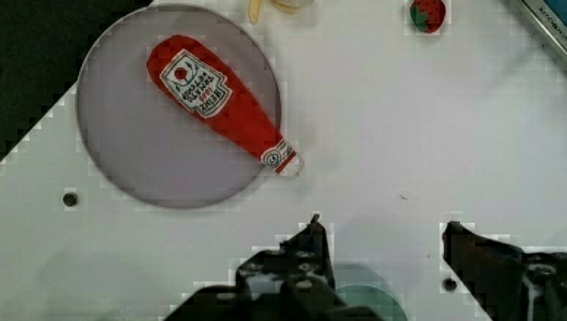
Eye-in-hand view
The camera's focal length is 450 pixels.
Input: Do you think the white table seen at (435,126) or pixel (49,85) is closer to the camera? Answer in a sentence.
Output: Between the white table seen at (435,126) and pixel (49,85), the one closer to the camera is the white table seen at (435,126).
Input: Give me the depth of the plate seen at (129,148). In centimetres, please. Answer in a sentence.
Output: As far as I can tell, the plate seen at (129,148) is 53 centimeters from the camera.
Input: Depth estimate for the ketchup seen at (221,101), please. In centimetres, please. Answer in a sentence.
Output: The depth of the ketchup seen at (221,101) is 50 centimeters.
